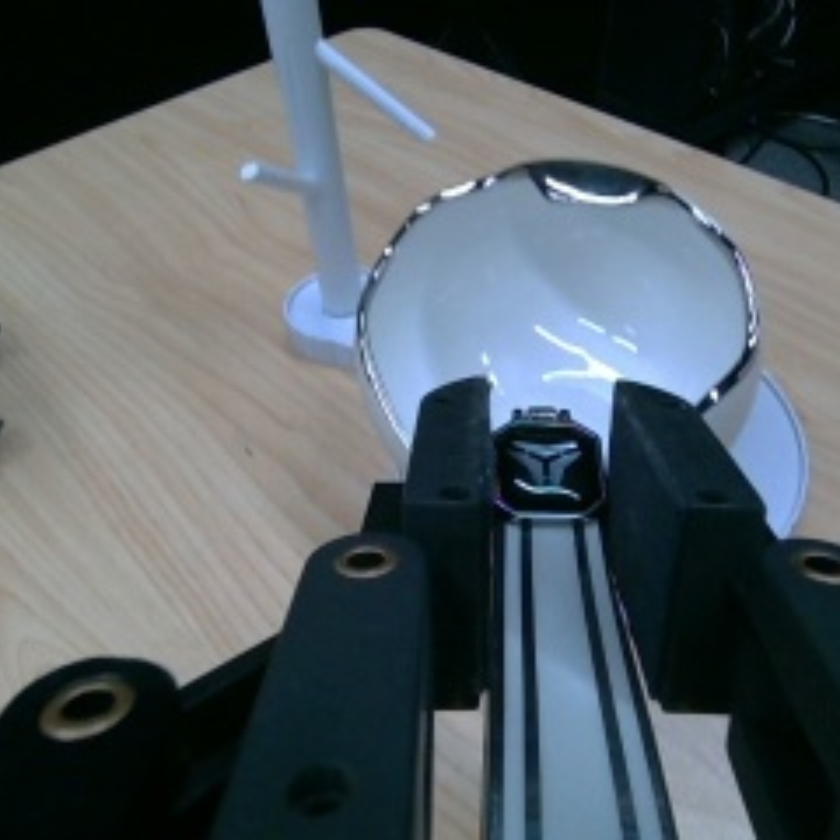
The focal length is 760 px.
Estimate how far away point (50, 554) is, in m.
0.297
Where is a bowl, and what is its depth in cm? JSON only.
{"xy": [558, 281], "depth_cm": 30.3}
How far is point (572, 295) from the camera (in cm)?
30.5
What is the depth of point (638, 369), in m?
0.295
